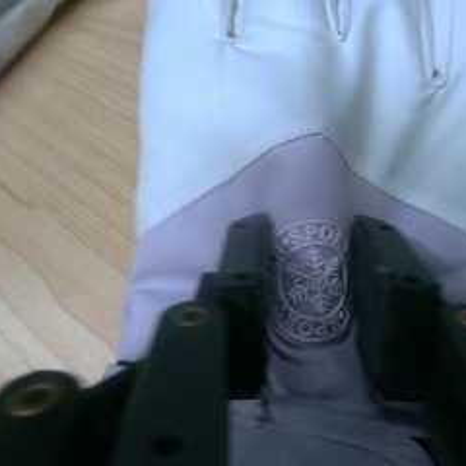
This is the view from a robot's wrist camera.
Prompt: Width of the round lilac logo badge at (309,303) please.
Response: About 0.6 inches

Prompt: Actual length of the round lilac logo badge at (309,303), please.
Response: About 1.0 inches

